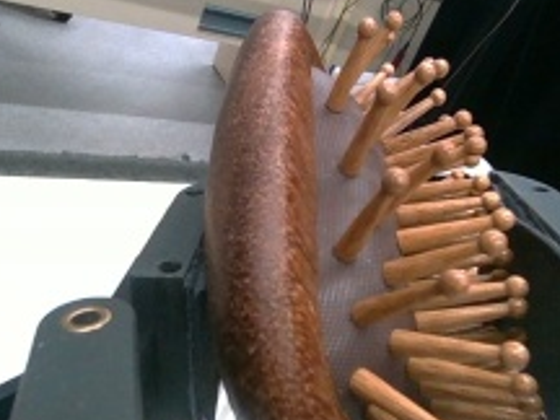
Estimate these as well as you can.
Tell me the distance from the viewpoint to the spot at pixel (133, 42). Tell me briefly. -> The depth is 1.97m.
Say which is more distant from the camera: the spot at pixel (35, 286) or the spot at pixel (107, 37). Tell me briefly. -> The more distant is the spot at pixel (107, 37).
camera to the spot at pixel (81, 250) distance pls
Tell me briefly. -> The camera is 0.30m from the spot at pixel (81, 250).
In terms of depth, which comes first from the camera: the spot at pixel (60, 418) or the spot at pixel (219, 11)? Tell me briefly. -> Looks like the spot at pixel (60, 418).
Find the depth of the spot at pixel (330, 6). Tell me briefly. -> Maybe 1.47m.
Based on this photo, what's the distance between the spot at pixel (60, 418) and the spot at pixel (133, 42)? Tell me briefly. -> Approximately 2.07m.
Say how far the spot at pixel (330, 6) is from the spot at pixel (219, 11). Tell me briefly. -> Around 0.30m.
